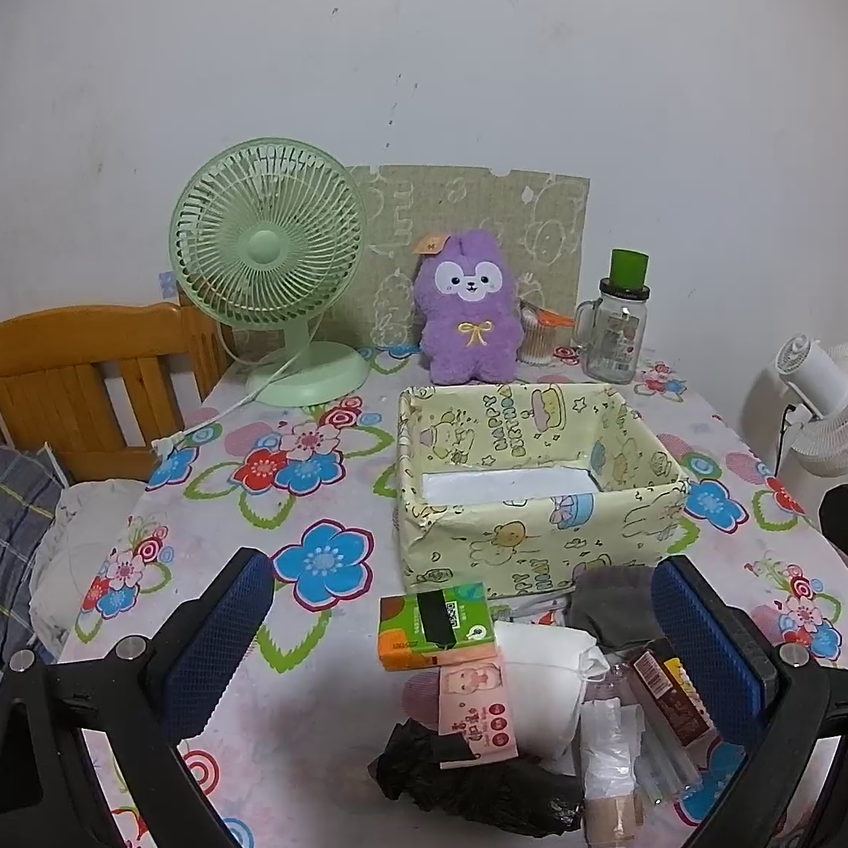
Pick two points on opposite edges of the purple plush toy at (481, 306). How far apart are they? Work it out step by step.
Real size ≈ 12.8 cm
Opposite edges: (422, 314), (515, 303)
Size in the image = √((515 − 422)² + (314 − 303)²) = 94 px
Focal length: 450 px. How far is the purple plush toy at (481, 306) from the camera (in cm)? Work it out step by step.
Depth = focal length × real size ÷ size in the image = 450 × 12.8 ÷ 94 = 61.3 cm
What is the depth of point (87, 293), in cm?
57.5
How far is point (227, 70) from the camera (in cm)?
44.4
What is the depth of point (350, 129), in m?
0.530
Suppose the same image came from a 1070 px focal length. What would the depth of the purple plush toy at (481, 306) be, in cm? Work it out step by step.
Depth = focal length × real size ÷ size in the image = 1070 × 12.8 ÷ 94 = 145.7 cm
